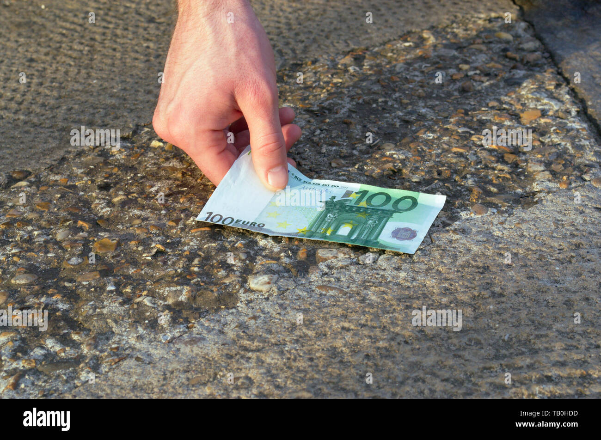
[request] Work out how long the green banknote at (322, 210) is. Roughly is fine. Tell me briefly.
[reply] Around 14 cm, longest side.
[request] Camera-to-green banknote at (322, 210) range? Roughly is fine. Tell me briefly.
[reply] Maybe 53 cm.
